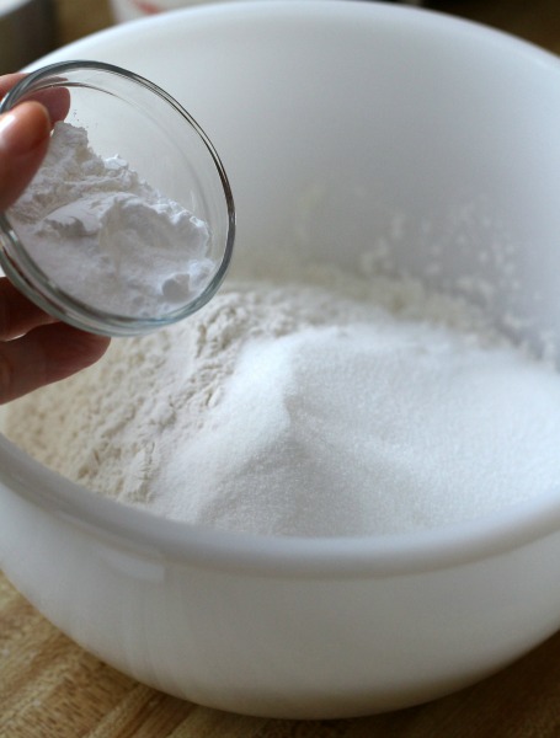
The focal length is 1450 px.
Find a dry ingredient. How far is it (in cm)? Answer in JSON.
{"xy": [111, 233], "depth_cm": 35.7}
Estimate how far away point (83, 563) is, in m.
0.336
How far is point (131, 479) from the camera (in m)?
0.406
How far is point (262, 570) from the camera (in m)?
0.317
